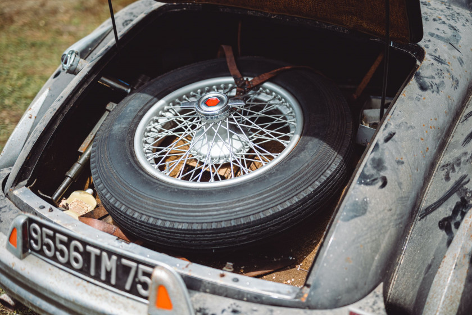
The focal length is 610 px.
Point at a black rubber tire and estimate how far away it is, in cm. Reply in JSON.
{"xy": [230, 201], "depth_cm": 153.8}
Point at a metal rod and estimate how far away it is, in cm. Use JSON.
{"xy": [115, 84], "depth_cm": 202.6}
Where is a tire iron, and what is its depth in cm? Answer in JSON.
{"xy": [80, 161], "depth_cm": 192.0}
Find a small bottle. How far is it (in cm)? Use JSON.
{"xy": [80, 203], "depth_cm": 185.7}
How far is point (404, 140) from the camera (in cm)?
150.8
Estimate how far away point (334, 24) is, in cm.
188.0
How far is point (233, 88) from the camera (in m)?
1.949
